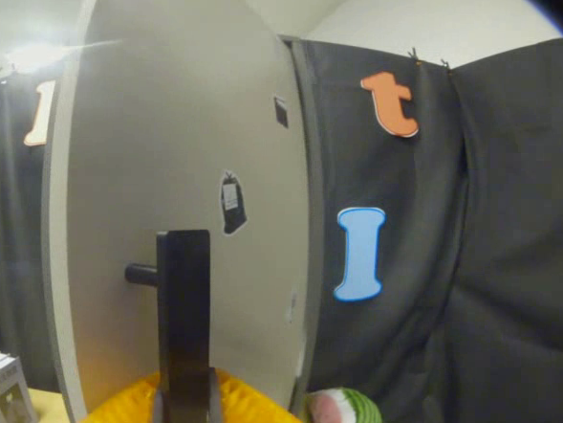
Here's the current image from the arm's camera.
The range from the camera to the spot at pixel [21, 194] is 676 mm.
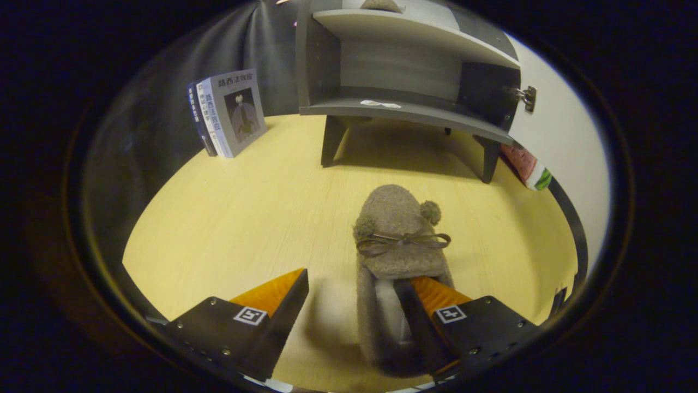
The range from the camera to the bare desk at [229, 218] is 244 mm.
